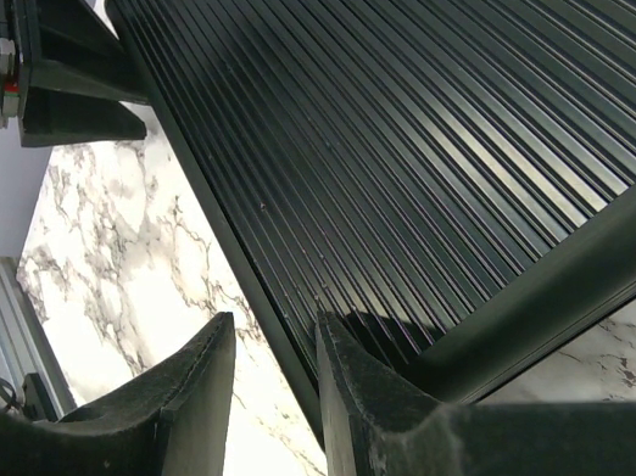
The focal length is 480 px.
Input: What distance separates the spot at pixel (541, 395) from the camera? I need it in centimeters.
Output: Looks like 16.8 centimeters.
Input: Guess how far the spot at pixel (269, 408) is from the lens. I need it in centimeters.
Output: Roughly 25.2 centimeters.
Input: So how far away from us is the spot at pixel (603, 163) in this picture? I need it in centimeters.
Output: Roughly 11.7 centimeters.
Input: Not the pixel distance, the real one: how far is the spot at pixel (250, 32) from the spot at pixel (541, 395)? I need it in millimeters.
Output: It's about 178 millimeters.
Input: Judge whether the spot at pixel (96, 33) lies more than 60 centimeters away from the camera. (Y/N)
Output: N
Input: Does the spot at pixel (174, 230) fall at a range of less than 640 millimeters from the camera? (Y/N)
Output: Y
